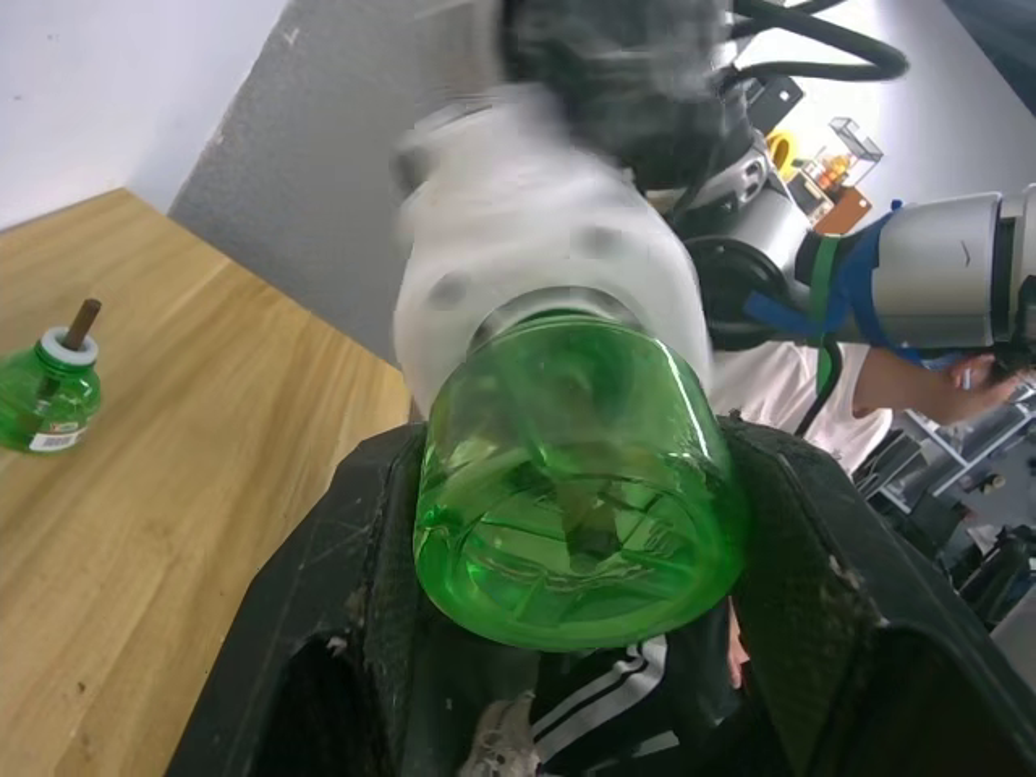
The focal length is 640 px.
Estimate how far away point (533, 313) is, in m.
0.113
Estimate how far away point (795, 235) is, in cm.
28.0
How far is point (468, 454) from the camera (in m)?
0.080
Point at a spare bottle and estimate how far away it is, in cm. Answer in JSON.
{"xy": [44, 384], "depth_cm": 27.9}
